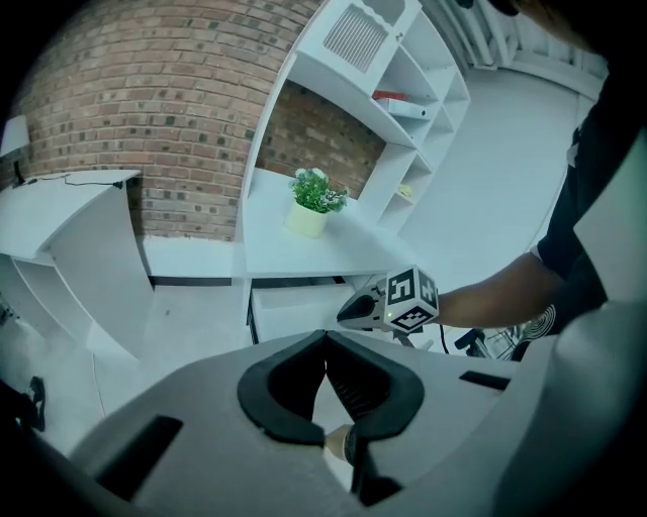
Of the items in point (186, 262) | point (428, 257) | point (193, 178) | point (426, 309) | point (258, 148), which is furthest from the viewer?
point (428, 257)

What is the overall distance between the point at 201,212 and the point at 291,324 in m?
0.749

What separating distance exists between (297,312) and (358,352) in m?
0.426

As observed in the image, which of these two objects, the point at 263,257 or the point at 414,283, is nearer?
the point at 414,283

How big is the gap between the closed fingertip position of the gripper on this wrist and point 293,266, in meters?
0.218

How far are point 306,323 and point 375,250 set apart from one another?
374 mm

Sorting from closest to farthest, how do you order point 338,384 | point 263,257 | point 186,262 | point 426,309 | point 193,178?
point 338,384, point 426,309, point 263,257, point 193,178, point 186,262

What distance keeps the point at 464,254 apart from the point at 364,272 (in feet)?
3.197

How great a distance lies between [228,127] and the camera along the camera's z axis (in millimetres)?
492

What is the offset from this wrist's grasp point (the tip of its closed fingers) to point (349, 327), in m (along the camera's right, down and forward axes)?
(0.046, 0.097, 0.190)

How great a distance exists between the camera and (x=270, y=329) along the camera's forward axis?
0.378 metres

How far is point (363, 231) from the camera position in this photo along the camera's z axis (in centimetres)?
71.2

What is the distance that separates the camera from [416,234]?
45.06 inches

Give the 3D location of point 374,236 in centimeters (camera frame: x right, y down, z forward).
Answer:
(25.1, -9.5, 72.8)

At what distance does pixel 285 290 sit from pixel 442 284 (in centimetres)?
115.1

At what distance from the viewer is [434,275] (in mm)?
1025

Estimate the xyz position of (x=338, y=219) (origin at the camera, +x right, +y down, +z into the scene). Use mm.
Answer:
(67, -168, 690)

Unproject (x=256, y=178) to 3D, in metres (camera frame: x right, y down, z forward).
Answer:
(-0.301, -0.349, 0.608)

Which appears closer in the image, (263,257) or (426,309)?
(426,309)

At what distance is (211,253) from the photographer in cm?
82.4

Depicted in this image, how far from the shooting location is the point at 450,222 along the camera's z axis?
92.7 centimetres

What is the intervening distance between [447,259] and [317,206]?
3.563ft

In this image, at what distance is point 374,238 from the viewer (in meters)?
0.704

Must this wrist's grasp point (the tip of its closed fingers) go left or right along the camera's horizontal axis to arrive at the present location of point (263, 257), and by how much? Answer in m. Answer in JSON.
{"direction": "left", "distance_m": 0.128}

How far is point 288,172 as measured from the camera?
29.75 inches

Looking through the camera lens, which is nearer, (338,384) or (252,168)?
(338,384)

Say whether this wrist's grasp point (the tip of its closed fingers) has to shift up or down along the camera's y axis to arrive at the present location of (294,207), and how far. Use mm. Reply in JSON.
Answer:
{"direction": "up", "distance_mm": 189}
